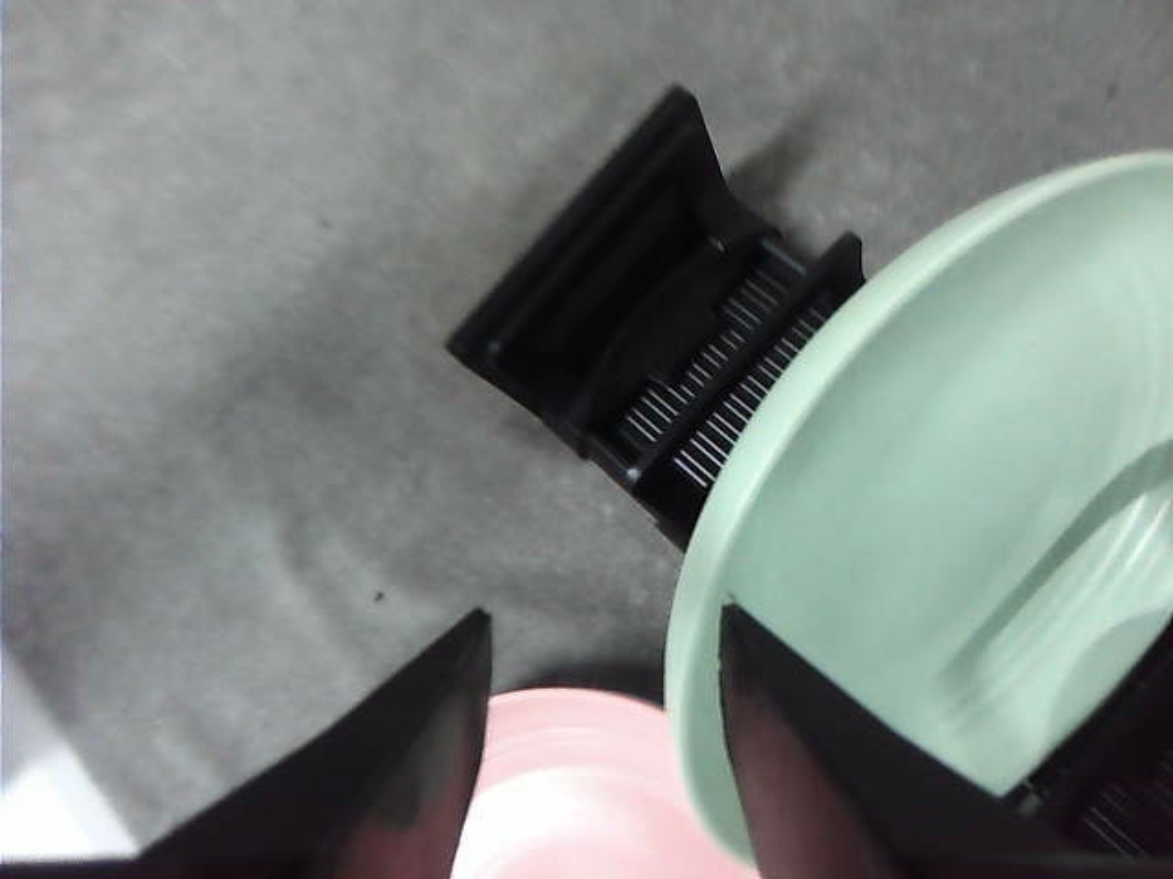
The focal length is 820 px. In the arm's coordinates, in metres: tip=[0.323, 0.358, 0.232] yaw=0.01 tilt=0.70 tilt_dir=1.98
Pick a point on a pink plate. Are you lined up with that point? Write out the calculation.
Pink plate: at (580, 797)
Where the gripper would land if lowered vertically: (663, 641)
Error right in the image ≈ -0.069 m
Error up in the image ≈ -0.052 m
Image right, in the arm's axes = (cos(yaw), sin(yaw)) = (cos(0.01), sin(0.01)) = (1.000, 0.010)
Image up, in the arm's axes = (-sin(yaw), cos(yaw)) = (-0.010, 1.000)
Move = error right × image right + error up × image up = -0.069 × (1.000, 0.010) + (-0.052) × (-0.010, 1.000) = (-0.068, -0.053) m
Goal = tip + move = (0.323, 0.358) + (-0.068, -0.053) = (0.255, 0.305) m
Distance to move = √((-0.068)² + (-0.053)²) = 0.086 m
Lined up (within 0.02 m)? 0.086 ≥ 0.02, so no
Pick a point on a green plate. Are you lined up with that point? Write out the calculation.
Green plate: at (939, 511)
Where the gripper would land if lowered vertically: (663, 641)
Error right in the image ≈ 0.057 m
Error up in the image ≈ 0.036 m
Image right, in the arm's axes = (cos(yaw), sin(yaw)) = (cos(0.01), sin(0.01)) = (1.000, 0.010)
Image up, in the arm's axes = (-sin(yaw), cos(yaw)) = (-0.010, 1.000)
Move = error right × image right + error up × image up = 0.057 × (1.000, 0.010) + 0.036 × (-0.010, 1.000) = (0.057, 0.037) m
Goal = tip + move = (0.323, 0.358) + (0.057, 0.037) = (0.380, 0.395) m
Distance to move = √(0.057² + 0.037²) = 0.068 m
Lined up (within 0.02 m)? 0.068 ≥ 0.02, so no
